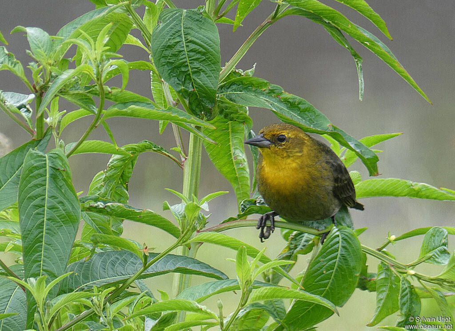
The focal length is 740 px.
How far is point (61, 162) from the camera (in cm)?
33.7
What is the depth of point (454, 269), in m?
0.39
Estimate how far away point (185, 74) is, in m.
0.36
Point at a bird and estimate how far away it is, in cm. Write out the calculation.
Pixel: (299, 177)
Edges: (259, 131), (336, 225)
Size in pixels = √((336 − 259)² + (225 − 131)²) = 122 px
Actual size ≈ 8.1 cm
Depth = focal length × actual size ÷ size in pixels = 740 × 8.1 ÷ 122 = 49.1 cm
